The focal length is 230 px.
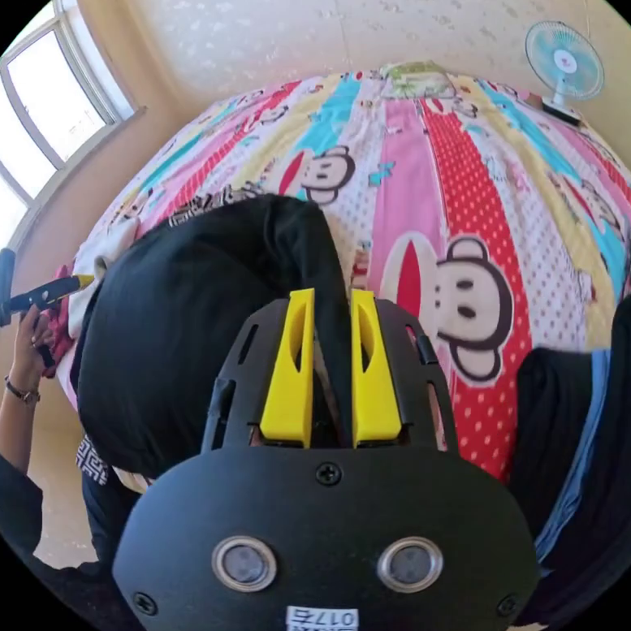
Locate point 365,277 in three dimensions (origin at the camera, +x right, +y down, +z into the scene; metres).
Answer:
(0.063, -0.049, 0.285)

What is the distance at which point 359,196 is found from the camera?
1.139ft

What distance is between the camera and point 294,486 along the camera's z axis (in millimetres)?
45

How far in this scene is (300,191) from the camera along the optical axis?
386mm

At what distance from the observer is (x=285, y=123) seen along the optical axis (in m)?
0.544

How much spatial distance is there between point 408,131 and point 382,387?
606 mm

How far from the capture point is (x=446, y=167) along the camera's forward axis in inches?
12.76

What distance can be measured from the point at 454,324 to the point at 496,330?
0.054m

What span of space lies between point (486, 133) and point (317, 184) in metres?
0.452

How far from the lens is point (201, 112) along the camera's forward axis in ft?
3.184

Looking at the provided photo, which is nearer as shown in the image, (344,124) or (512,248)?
(512,248)

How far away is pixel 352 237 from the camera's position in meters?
0.317

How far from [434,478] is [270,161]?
585mm

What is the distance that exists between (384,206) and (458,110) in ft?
1.726

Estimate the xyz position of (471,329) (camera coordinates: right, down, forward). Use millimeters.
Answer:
(174, 18, 219)

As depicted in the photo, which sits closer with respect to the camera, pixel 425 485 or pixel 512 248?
pixel 425 485

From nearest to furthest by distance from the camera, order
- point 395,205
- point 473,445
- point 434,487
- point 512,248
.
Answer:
point 434,487
point 473,445
point 512,248
point 395,205

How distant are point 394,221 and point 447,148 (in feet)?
0.869

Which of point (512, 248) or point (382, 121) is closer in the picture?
point (512, 248)

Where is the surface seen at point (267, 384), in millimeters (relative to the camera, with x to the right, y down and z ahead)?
(-16, 23, 74)

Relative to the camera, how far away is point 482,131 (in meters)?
0.344

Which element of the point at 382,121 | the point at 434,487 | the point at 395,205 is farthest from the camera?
the point at 382,121

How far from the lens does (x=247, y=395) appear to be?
70 mm
